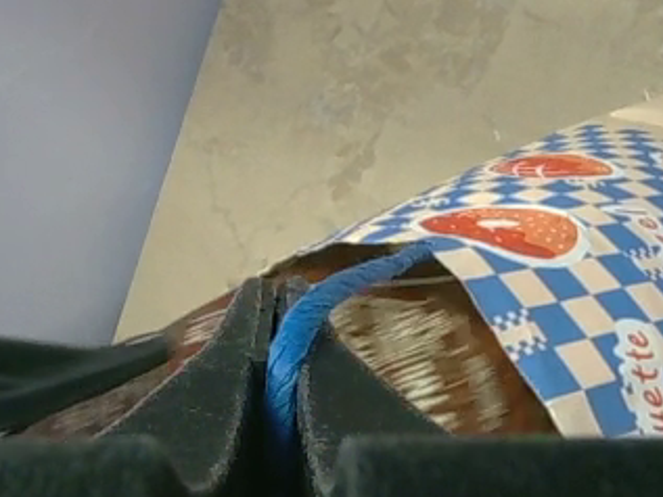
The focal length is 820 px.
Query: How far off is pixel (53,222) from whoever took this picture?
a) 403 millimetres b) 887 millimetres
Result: b)
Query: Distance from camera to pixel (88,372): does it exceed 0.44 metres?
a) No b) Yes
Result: a)
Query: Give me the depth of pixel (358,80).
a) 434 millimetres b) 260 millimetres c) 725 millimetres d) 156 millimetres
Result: c)
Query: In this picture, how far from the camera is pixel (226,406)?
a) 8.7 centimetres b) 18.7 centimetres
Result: a)
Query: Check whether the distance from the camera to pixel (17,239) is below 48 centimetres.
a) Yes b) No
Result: b)
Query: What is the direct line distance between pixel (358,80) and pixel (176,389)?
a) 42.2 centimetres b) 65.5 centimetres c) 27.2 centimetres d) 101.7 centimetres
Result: b)
